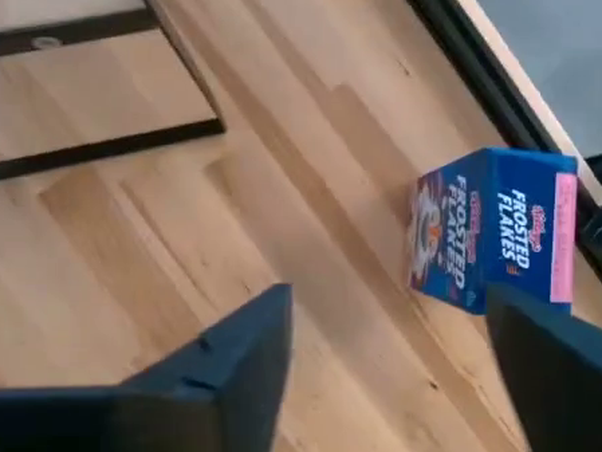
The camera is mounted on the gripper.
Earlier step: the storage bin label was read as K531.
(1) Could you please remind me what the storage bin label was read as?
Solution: K531
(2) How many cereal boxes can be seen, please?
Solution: One
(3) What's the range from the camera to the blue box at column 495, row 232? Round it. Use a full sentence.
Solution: The distance between the camera and the blue box at column 495, row 232 comes out to 17 centimetres.
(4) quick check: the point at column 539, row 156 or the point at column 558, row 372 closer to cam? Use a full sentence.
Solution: In the depth comparison of the point at column 539, row 156 and the point at column 558, row 372, the closer one is the point at column 558, row 372.
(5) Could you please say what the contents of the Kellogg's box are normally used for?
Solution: Eating as breakfast cereal
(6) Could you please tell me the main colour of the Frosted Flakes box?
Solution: Blue
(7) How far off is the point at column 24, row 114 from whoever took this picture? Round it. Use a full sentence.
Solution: The photo places the point at column 24, row 114 at a depth of 29 centimetres.
